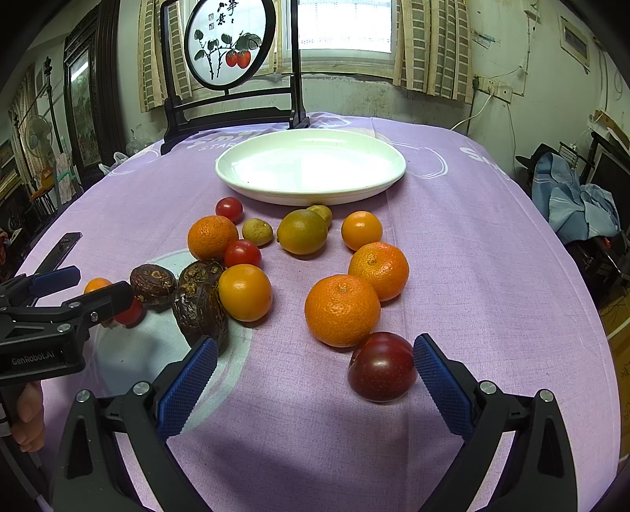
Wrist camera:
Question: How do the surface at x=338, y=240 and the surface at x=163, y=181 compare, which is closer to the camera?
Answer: surface at x=338, y=240

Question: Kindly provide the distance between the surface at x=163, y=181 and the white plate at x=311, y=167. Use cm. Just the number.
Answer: 25.3

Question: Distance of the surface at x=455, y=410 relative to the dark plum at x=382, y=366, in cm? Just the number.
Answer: 4.8

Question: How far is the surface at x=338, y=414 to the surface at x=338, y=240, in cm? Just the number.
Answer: 14.8

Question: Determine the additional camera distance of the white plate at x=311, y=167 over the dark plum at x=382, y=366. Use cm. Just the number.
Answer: 21.6

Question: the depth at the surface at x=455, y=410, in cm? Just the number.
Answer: 6.3

